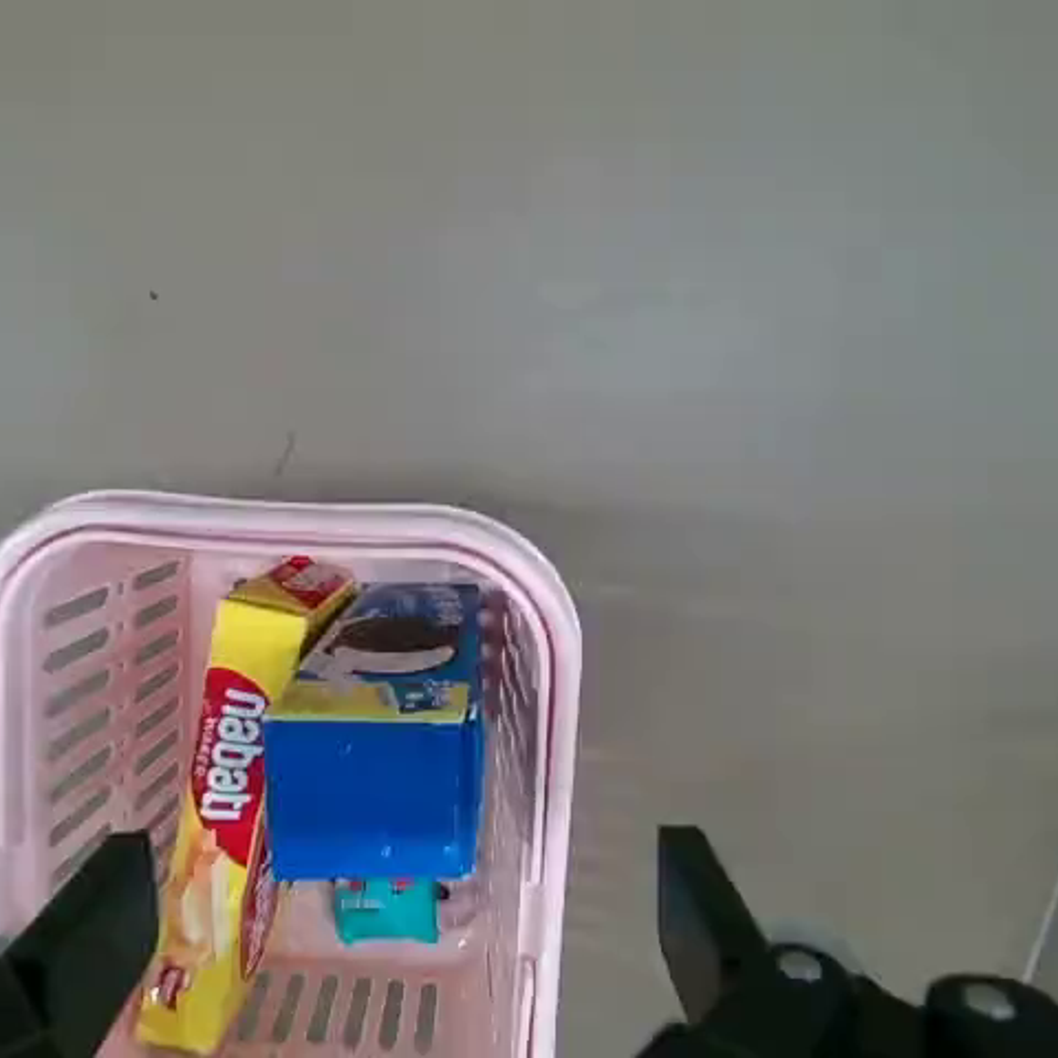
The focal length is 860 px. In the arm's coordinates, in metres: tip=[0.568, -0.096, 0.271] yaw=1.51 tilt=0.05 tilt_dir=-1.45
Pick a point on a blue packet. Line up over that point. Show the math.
Blue packet: pixel (373, 790)
Where the gripper would land: (468, 588)
Offset right in the image ~ -0.022 m
Offset up in the image ~ -0.032 m
Image right, in the arm's axes = (cos(yaw), sin(yaw)) = (cos(1.51), sin(1.51)) = (0.061, 0.998)
Image up, in the arm's axes = (-sin(yaw), cos(yaw)) = (-0.998, 0.061)
Move = offset right * image right + offset up * image up = -0.022 * (0.061, 0.998) + (-0.032) * (-0.998, 0.061) = (0.031, -0.024) m
New position = tip + move = (0.568, -0.096) + (0.031, -0.024) = (0.599, -0.120) m
Distance to move = sqrt(0.031**2 + (-0.024)**2) = 0.039 m
Lined up to begin with (within 0.02 m)? 0.039 >= 0.02, so no
